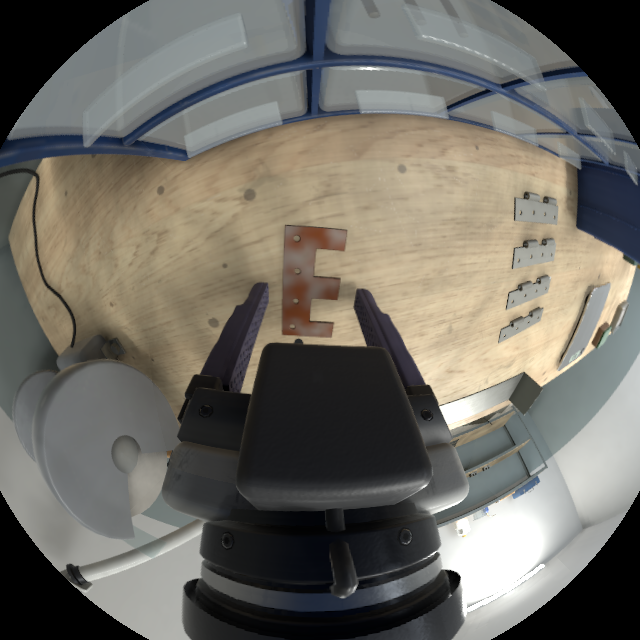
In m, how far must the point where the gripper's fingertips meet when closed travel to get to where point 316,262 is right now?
0.03

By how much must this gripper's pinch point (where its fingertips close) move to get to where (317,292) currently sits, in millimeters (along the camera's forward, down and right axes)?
(13, -3, 4)

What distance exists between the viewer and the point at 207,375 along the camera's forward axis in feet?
0.25

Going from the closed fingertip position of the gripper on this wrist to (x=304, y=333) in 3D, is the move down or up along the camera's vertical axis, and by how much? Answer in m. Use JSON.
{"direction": "down", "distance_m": 0.032}

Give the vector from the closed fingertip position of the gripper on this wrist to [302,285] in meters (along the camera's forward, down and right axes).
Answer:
(0.009, -0.009, -0.008)

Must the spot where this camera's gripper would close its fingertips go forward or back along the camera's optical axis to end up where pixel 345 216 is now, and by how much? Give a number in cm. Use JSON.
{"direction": "back", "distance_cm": 1.8}

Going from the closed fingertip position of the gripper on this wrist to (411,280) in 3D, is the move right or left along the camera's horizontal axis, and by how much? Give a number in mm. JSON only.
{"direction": "right", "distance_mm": 87}

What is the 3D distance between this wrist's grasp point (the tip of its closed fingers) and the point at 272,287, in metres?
0.04

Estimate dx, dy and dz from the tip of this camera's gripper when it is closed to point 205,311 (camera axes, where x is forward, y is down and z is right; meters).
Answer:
(0.019, 0.011, -0.102)

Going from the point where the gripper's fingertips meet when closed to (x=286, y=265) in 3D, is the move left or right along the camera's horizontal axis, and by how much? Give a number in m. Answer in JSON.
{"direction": "left", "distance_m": 0.020}

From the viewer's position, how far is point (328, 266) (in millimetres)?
170

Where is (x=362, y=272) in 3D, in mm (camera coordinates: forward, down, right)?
(174, -39, 35)

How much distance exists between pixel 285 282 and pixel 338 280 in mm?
43

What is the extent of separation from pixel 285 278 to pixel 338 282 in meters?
0.04

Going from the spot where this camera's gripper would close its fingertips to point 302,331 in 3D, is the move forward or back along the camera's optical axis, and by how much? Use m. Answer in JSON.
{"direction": "forward", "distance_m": 0.033}

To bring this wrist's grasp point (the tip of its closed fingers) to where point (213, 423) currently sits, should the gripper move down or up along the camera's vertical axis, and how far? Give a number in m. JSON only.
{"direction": "down", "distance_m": 0.048}

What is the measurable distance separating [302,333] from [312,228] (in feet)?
0.31

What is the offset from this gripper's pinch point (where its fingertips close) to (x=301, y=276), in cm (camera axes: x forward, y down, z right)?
(0.5, -1.5, -0.9)

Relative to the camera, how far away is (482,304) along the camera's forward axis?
195 mm

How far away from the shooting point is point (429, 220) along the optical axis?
0.15 m
